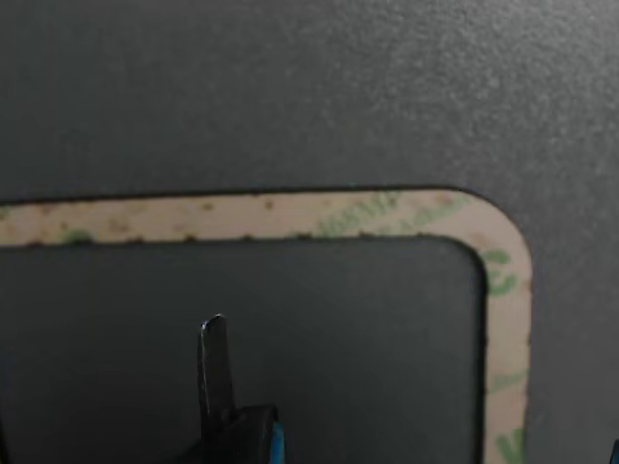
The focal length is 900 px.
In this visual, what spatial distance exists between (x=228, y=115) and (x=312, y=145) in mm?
22

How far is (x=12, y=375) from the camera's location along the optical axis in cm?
23.9

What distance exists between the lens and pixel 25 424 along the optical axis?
243 mm

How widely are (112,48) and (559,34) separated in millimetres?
110

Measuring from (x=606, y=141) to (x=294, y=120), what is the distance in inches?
3.05

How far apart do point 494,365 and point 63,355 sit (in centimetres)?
11.7

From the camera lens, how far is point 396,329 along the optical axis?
0.227 metres

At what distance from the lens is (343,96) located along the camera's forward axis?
0.213 m

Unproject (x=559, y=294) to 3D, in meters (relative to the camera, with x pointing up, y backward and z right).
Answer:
(-0.016, -0.222, 0.064)

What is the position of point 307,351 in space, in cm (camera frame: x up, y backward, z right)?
(-3.1, -23.1, -0.1)

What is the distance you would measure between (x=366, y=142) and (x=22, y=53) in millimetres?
93

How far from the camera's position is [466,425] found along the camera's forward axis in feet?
0.766

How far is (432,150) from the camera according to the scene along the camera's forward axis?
0.705 ft

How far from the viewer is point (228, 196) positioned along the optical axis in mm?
217

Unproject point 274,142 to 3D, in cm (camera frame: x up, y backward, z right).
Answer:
(2.2, -21.7, -0.9)

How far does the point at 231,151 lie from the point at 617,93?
9.7 centimetres

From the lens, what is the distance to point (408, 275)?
224mm

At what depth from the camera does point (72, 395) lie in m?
0.239
